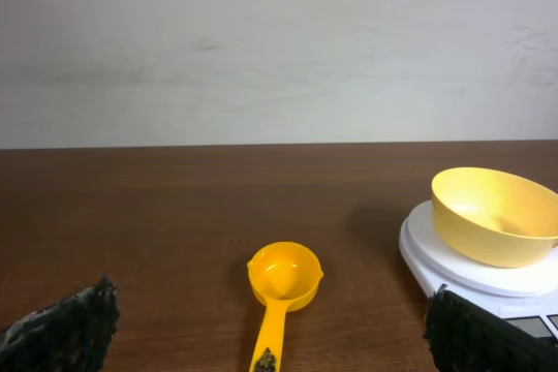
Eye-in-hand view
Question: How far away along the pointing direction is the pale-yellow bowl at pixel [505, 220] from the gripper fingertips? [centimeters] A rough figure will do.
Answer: 23 cm

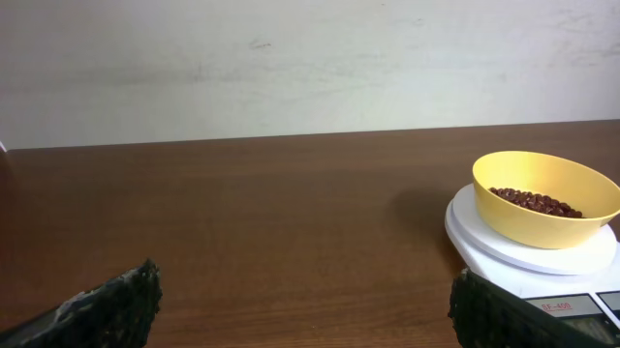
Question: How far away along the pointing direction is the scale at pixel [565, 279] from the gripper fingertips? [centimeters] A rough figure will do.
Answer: 13 cm

